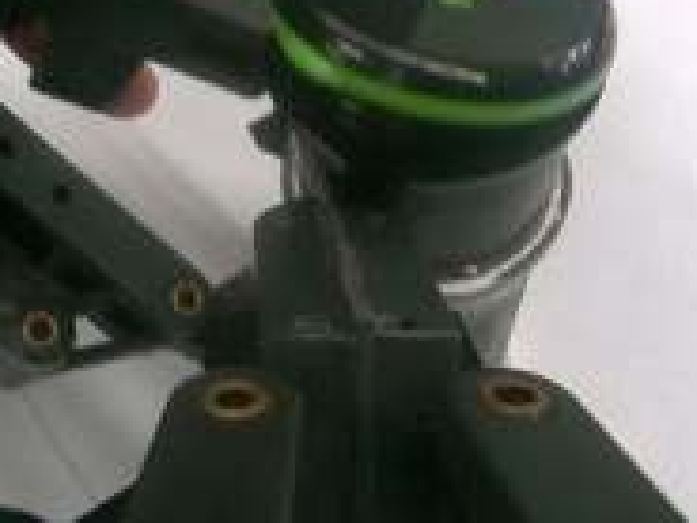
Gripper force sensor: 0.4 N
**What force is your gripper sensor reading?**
0.4 N

**Can you tell if the black screw lid near (x=441, y=13) is closer to the camera than point (x=176, y=456)?**
No.

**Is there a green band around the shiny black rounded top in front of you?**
Yes, there is

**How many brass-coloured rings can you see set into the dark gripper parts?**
Four

**What is the distance between the camera and point (x=293, y=471)?**
About 6.2 cm.

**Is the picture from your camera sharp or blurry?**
Somewhat blurry

